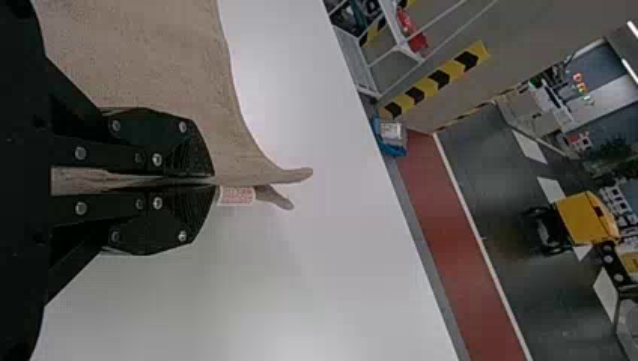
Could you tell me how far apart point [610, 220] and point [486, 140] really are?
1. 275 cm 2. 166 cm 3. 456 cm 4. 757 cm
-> 2.
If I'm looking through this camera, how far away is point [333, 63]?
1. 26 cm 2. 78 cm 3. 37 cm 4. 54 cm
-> 4.
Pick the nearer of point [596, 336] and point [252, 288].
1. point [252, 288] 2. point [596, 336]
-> 1.
